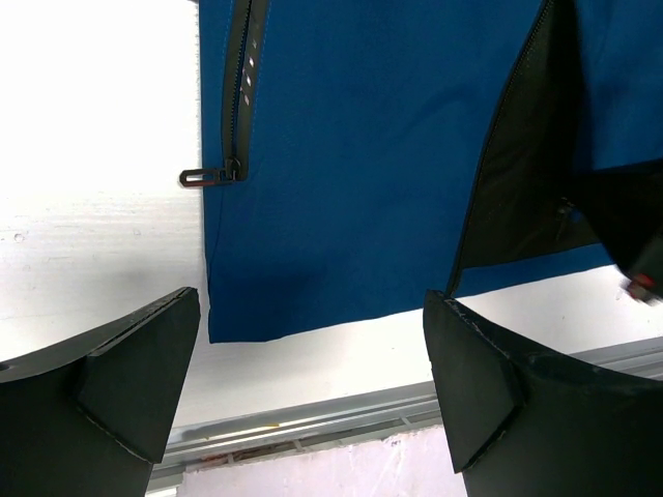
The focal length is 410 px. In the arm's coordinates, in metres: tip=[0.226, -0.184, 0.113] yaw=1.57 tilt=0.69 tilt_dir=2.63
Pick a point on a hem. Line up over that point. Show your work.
Hem: at (332, 311)
Spot straight below the gripper: (254, 238)
Error right in the image ≈ 0.047 m
Error up in the image ≈ -0.053 m
Image right, in the arm's axes = (cos(yaw), sin(yaw)) = (cos(1.57), sin(1.57)) = (0.001, 1.000)
Image up, in the arm's axes = (-sin(yaw), cos(yaw)) = (-1.000, 0.001)
Move = error right × image right + error up × image up = 0.047 × (0.001, 1.000) + (-0.053) × (-1.000, 0.001) = (0.053, 0.047) m
Target = tip + move = (0.226, -0.184) + (0.053, 0.047) = (0.279, -0.137) m
Length of the move = √(0.053² + 0.047²) = 0.071 m
Lined up to begin with (within 0.02 m)? 0.071 ≥ 0.02, so no
